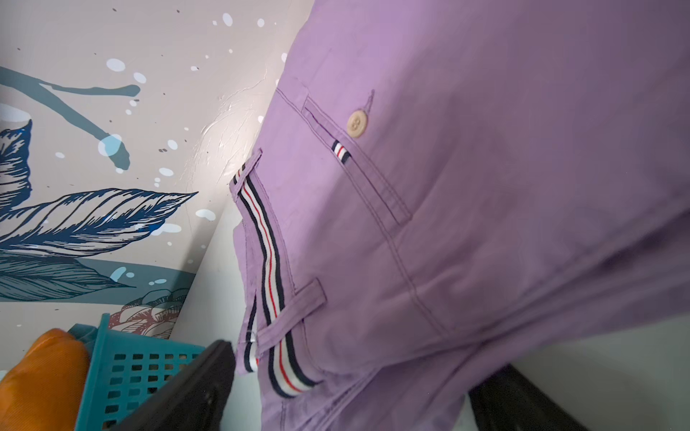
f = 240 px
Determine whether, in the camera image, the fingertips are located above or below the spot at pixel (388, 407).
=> above
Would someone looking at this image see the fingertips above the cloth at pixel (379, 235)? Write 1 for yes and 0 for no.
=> 0
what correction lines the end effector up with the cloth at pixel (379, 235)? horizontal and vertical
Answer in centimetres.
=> 1.5 cm right, 3.0 cm up
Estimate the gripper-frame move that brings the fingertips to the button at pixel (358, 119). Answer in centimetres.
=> 0.6 cm right, 7.1 cm up, 8.8 cm forward
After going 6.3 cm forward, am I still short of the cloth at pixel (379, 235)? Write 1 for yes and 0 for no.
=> 0
